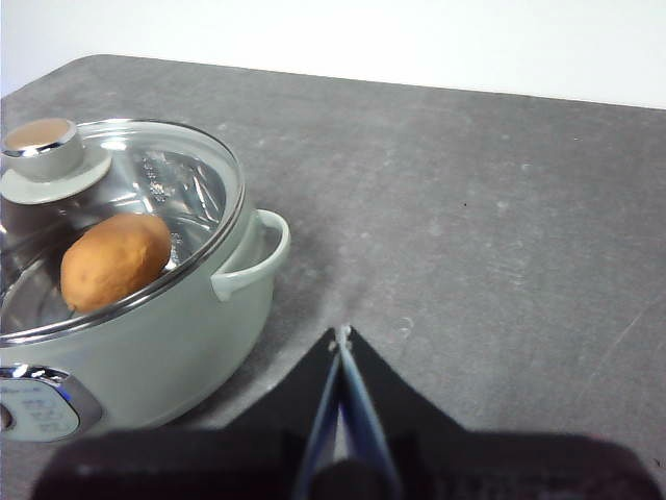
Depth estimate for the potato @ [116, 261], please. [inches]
13.6 inches

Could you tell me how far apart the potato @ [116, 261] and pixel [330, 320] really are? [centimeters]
18.0 centimeters

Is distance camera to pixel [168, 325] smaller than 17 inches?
yes

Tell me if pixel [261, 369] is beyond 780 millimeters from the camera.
no

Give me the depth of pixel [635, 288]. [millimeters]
422 millimeters

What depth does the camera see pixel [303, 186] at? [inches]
22.4 inches

